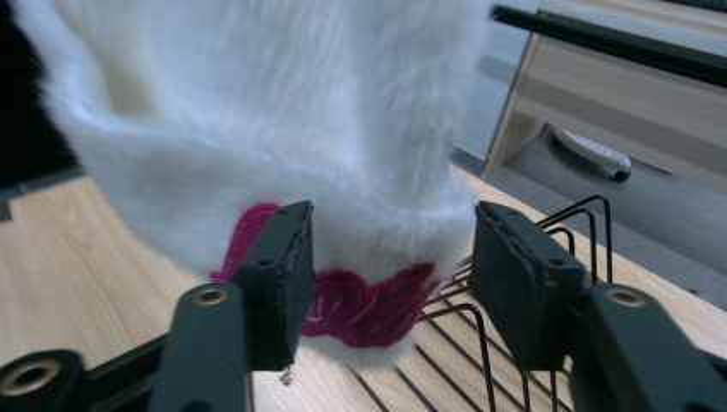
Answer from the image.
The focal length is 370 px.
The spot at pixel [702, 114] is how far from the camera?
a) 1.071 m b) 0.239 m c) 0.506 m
a
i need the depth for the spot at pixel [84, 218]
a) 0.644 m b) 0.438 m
b
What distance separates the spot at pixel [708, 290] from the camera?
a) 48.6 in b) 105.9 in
a
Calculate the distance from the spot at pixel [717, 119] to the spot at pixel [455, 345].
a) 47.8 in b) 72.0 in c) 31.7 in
a
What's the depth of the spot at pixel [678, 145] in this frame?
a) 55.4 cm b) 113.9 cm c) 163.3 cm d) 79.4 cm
b
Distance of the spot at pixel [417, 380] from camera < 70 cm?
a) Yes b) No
a
